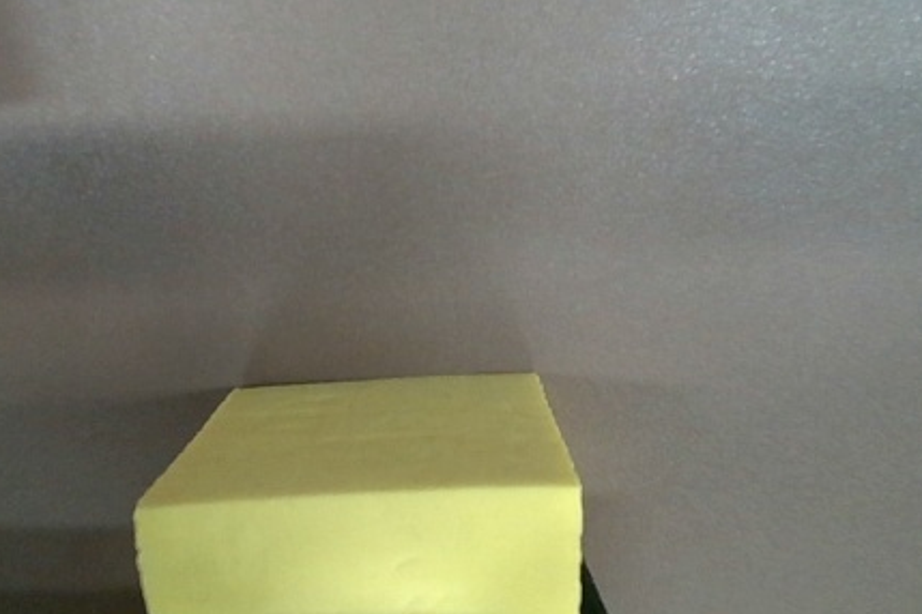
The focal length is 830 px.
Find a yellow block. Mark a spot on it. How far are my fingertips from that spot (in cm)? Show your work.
Where the fingertips would meet: at (386, 578), depth ≈ 16.4 cm
Yellow block: at (357, 546), depth ≈ 11.5 cm
Ahead = object depth - fingertip depth = 11.5 - 16.4 = -4.9 cm
Right of the fingertips ≈ -0.1 cm
Down from the fingertips ≈ -2.2 cm
Total distance = √(ahead² + right² + down²) = √((-4.9)² + (-0.1)² + (-2.2)²) = 5.4 cm
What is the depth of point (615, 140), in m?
0.160
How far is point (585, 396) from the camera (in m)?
0.170
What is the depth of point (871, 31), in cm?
15.4
